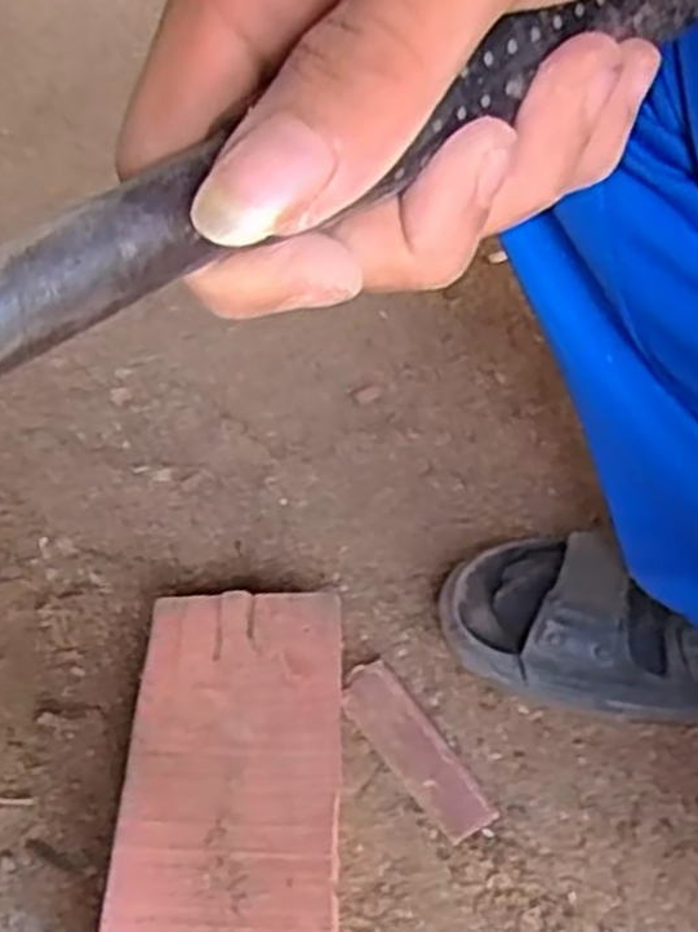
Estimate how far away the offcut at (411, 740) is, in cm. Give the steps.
Edge pixels: (353, 668), (479, 831)
True span ≈ 10.7 cm
Apparent span = √((479 - 353)² + (831 - 668)²) = 206 px
Focal length ≈ 1020 px
Distance from the camera = focal length × true span / apparent span = 1020 × 10.7 / 206 = 53.0 cm
